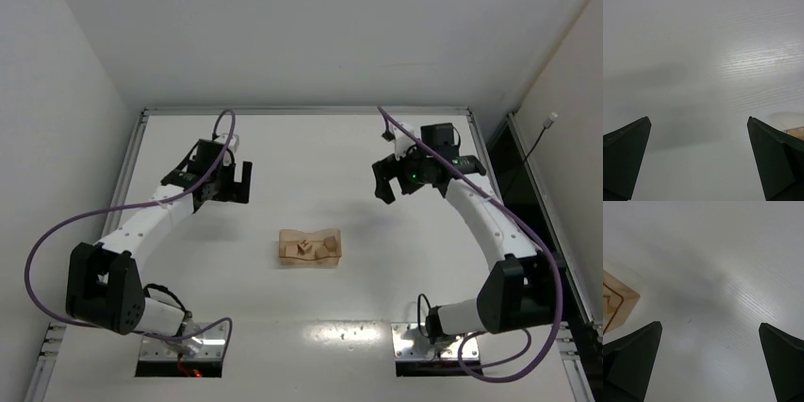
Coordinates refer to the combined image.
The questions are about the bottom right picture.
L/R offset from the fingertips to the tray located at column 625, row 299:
15 centimetres left
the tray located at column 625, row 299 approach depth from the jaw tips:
11 centimetres
